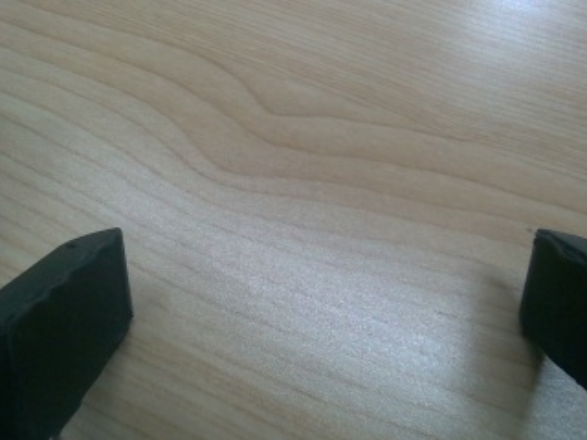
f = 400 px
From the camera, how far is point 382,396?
approximately 8.9 centimetres

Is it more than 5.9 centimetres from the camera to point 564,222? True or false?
true

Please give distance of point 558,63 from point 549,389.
approximately 10.6 centimetres

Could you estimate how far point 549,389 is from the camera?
approximately 9.0 centimetres

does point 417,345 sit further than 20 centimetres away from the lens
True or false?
false

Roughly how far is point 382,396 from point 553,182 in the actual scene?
approximately 7.8 centimetres

